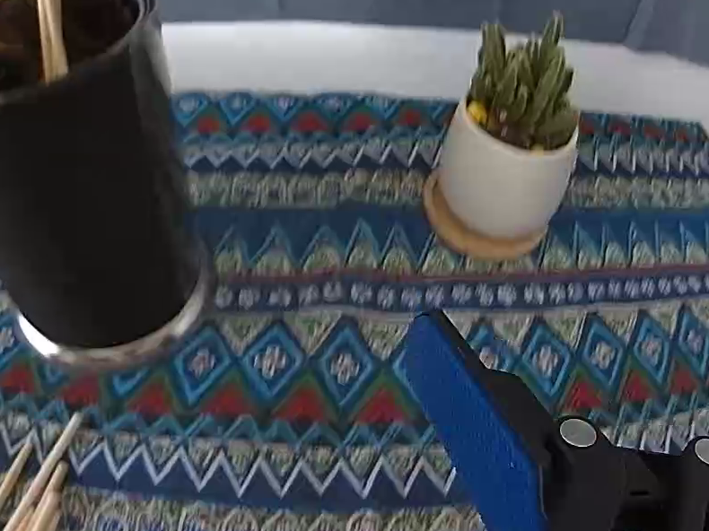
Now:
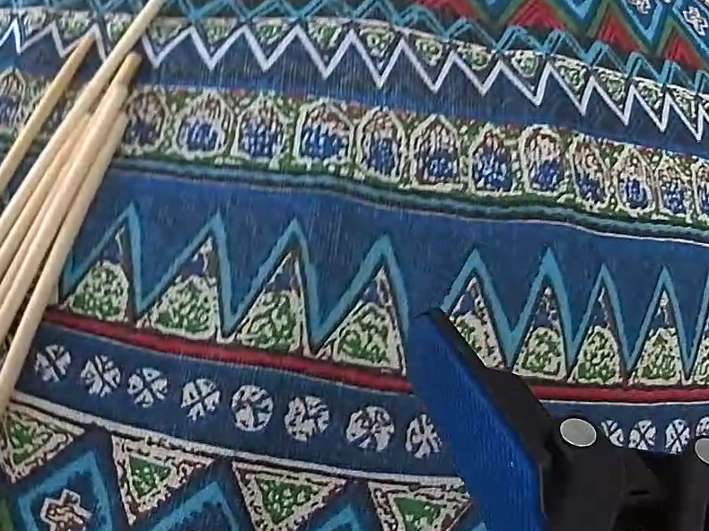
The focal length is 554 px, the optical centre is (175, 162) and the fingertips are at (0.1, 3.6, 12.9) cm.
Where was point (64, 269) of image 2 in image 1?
out of view
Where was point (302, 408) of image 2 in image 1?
out of view
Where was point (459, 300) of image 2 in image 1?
out of view
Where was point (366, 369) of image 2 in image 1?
out of view
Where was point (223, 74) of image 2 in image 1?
[127, 484]
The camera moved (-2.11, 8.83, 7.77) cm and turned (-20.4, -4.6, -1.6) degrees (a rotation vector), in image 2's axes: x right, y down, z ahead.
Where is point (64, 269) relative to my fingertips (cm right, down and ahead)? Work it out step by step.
In image 1: out of view, so can't triangulate
Depth by eye ≈ 15.9 cm
Right of the camera ≈ -3.3 cm
Down from the camera ≈ 3.2 cm
Offset = (right, down, depth) − fingertips = (-3.3, 3.2, 15.9) − (0.1, 3.6, 12.9) = (-3.4, -0.4, 3.0) cm
Between the fingers? no
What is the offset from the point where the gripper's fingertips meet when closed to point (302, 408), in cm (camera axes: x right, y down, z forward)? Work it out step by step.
In image 1: out of view, so can't triangulate
Depth by eye ≈ 12.8 cm
Right of the camera ≈ 3.2 cm
Down from the camera ≈ 6.3 cm
Offset = (right, down, depth) − fingertips = (3.2, 6.3, 12.8) − (0.1, 3.6, 12.9) = (3.1, 2.7, -0.1) cm
Between the fingers? no
